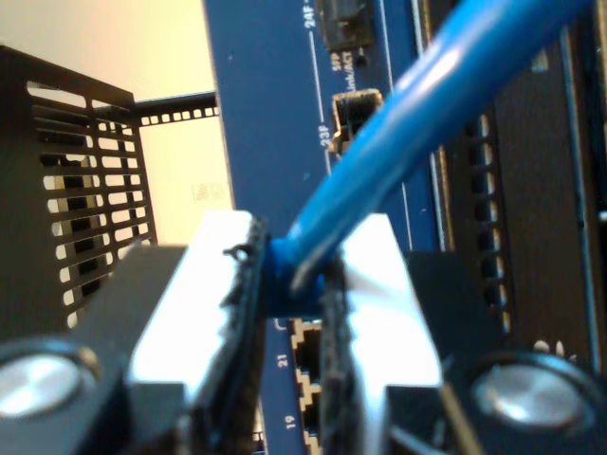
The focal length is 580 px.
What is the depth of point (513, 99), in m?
0.116
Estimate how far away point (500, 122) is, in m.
0.116
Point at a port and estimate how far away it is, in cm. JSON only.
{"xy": [346, 19], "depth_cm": 12.0}
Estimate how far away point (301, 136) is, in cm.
12.9
